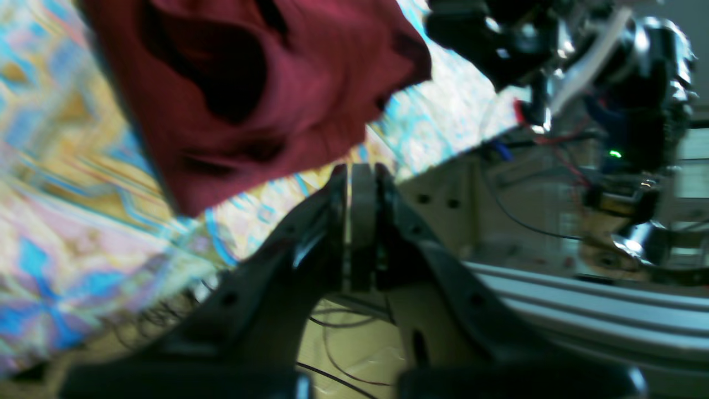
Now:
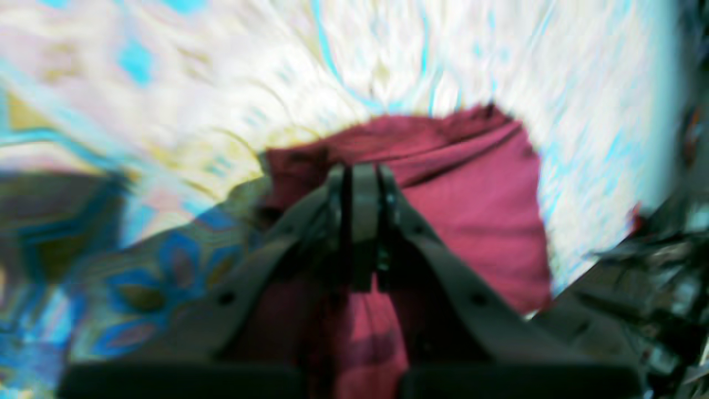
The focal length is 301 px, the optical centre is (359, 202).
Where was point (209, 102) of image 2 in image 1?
out of view
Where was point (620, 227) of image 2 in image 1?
[502, 117]
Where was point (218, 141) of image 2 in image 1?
out of view
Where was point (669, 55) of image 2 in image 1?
out of view
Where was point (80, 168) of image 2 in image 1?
out of view
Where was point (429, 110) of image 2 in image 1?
out of view
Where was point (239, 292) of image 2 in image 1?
on the gripper
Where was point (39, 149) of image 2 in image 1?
out of view
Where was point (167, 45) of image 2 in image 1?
out of view
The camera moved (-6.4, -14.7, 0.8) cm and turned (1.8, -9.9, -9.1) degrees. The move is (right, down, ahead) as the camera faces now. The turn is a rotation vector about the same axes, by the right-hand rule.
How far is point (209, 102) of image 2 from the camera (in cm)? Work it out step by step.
Match in image 1: out of view, so can't triangulate
Depth ≈ 13.1 cm
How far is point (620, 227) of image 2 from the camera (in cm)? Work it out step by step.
Match in image 1: (502, 117)
Lens distortion: small
Corrected for the turn = (502, 117) rotated by (-1.8, 9.9, 9.1) degrees = (583, 149)
Parallax in y = 149 − 227 = -78 px
Pixels from centre = 149 − 202 = -53 px
Depth = (focal length × move down − pixels from centre × move ahead) / parallax = (301 × (-14.7) − (-53) × 0.8) / (-78) = (-4424.7 − (-42.4)) / (-78) = -4382.3 / (-78) = 56.2 cm
